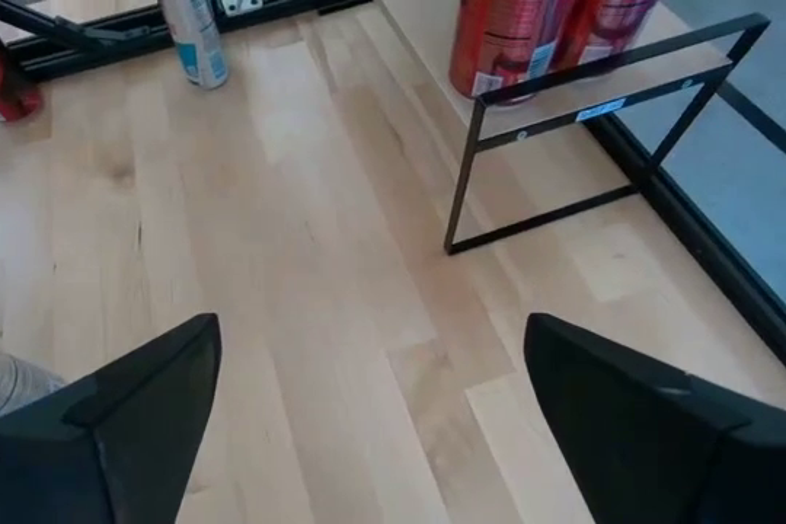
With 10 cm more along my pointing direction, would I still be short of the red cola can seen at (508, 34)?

yes

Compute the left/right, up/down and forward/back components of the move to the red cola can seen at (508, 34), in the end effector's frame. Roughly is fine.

4 in to the right / 3 in up / 8 in forward

